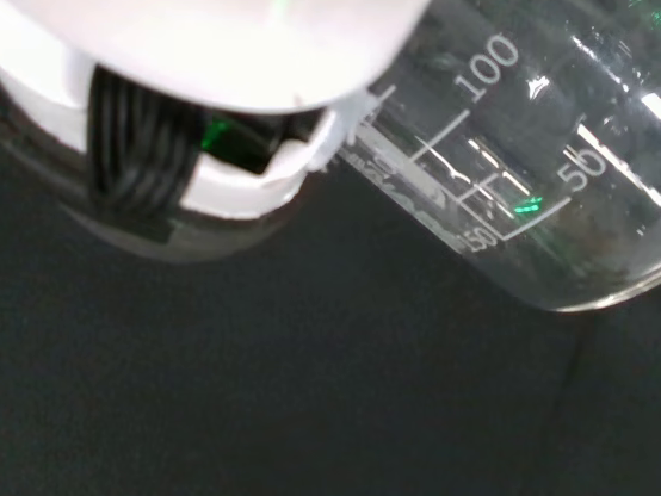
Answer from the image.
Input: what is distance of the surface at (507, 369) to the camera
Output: 11.3 in
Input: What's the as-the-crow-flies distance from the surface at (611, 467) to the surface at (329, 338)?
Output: 5.2 in
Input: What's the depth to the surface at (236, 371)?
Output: 9.6 in
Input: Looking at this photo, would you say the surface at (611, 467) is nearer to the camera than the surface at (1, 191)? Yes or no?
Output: no
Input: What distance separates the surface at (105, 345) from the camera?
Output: 9.0 in
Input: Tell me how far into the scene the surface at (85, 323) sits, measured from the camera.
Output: 9.0 in
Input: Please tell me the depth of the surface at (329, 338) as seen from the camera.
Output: 10.2 in
